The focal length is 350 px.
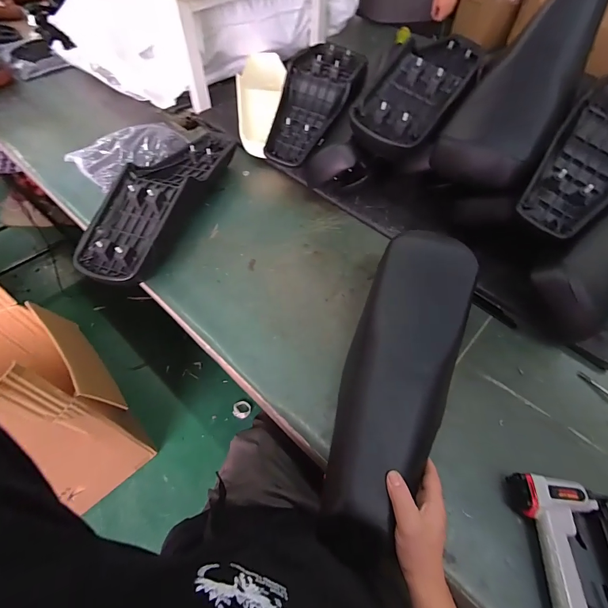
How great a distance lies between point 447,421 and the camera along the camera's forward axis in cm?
56.7

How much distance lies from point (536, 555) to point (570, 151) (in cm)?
69.7

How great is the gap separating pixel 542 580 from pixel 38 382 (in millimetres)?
914

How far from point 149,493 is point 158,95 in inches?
50.09

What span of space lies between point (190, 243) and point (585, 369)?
2.769 ft

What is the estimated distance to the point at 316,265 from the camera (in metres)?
0.78

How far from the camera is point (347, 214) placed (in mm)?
886

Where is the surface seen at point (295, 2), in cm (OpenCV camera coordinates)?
(-3.1, -104.0, 120.9)

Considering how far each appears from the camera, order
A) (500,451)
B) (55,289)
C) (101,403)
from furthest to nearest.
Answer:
(55,289)
(101,403)
(500,451)

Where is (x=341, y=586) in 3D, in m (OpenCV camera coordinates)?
(0.045, 0.334, 0.414)

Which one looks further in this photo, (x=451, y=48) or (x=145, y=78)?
(x=145, y=78)

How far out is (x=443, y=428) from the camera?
56.3cm

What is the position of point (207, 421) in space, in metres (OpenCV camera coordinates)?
(-0.366, 0.445, 1.330)

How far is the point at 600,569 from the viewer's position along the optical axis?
0.45m

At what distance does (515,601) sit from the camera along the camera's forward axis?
1.463 feet

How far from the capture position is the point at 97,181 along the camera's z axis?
955mm

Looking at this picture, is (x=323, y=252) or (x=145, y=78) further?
(x=145, y=78)

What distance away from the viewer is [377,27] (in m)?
1.67

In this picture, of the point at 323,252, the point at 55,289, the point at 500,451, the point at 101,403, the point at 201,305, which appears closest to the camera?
the point at 500,451

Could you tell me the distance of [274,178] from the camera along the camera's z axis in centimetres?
98.1

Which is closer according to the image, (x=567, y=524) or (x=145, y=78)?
(x=567, y=524)

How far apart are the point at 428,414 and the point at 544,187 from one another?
46.8cm

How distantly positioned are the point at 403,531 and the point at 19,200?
6.275ft
